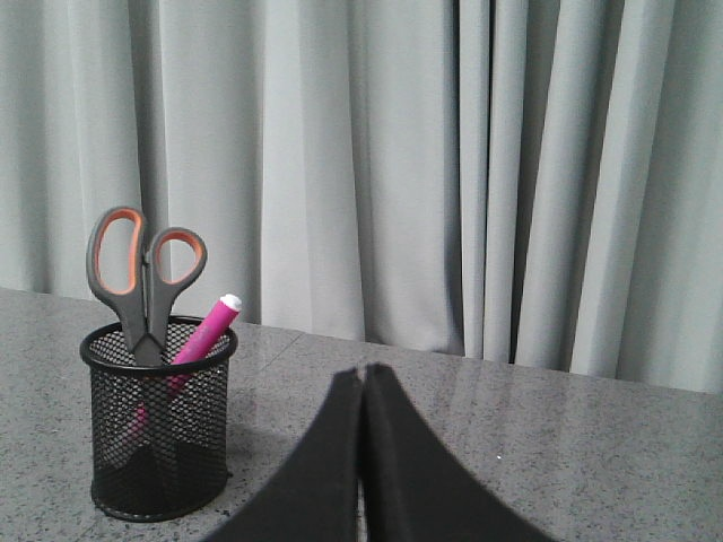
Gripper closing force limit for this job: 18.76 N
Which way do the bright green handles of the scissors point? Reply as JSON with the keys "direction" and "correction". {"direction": "up", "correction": "The scissor handles are grey and orange, not bright green."}
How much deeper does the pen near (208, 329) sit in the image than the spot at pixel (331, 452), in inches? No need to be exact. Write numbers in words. eleven inches
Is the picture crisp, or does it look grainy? It looks somewhat grainy, most noticeably on the speckled grey surface.
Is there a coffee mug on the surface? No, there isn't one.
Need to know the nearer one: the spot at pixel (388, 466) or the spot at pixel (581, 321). the spot at pixel (388, 466)
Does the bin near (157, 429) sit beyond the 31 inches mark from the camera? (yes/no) no
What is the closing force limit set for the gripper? 18.76 N
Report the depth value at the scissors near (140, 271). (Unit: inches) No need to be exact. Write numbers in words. fourteen inches
